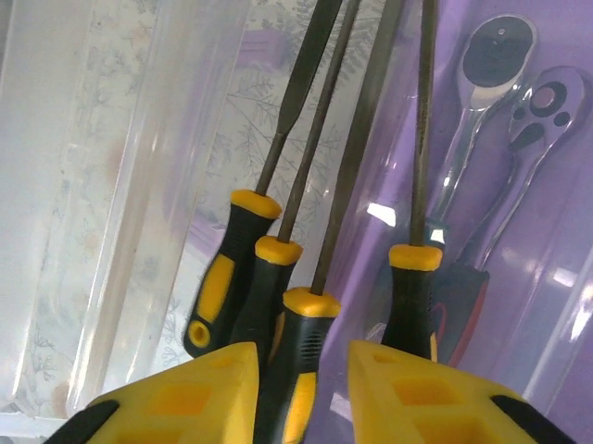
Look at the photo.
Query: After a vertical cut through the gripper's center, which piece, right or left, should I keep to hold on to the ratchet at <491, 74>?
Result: Right.
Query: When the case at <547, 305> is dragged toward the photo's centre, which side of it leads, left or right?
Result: Left.
